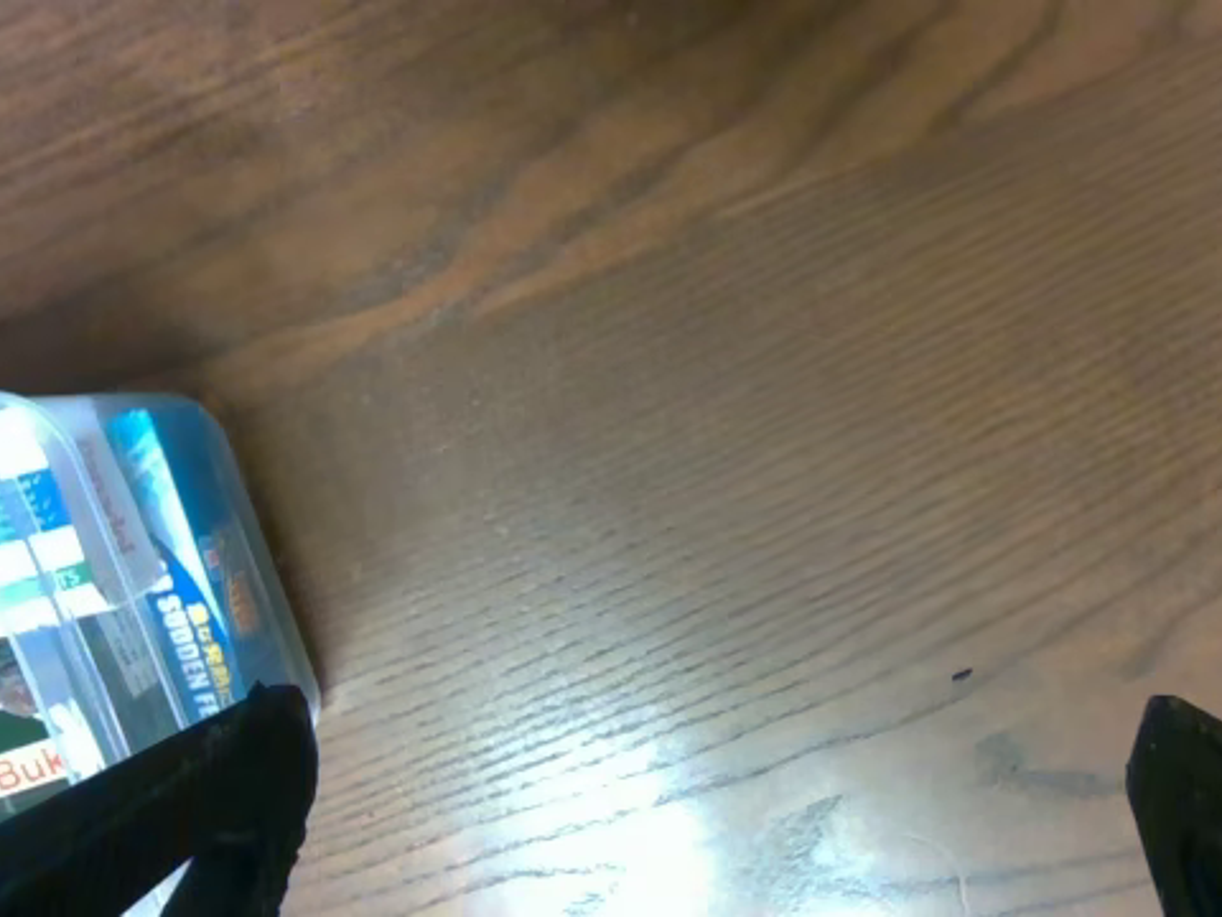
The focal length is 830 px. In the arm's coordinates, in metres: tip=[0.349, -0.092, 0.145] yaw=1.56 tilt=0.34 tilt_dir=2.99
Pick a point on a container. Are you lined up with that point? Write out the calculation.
Container: pixel (103, 615)
Spot straight below the gripper: (698, 521)
Error right in the picture ≈ -0.143 m
Error up in the picture ≈ -0.014 m
Picture right, in the arm's axes = (cos(yaw), sin(yaw)) = (cos(1.56), sin(1.56)) = (0.011, 1.000)
Picture up, in the arm's axes = (-sin(yaw), cos(yaw)) = (-1.000, 0.011)
Move = error right × picture right + error up × picture up = -0.143 × (0.011, 1.000) + (-0.014) × (-1.000, 0.011) = (0.012, -0.143) m
New position = tip + move = (0.349, -0.092) + (0.012, -0.143) = (0.361, -0.235) m
Distance to move = √(0.012² + (-0.143)²) = 0.144 m
Lined up (within 0.02 m)? 0.144 ≥ 0.02, so no
